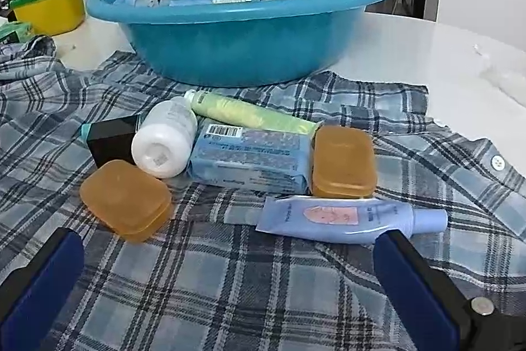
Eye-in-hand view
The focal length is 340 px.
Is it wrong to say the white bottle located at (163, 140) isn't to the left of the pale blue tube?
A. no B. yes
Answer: B
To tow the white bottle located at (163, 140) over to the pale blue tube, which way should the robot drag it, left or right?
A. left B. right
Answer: B
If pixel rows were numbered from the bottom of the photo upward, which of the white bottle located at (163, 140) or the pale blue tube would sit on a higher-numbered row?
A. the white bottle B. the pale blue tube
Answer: A
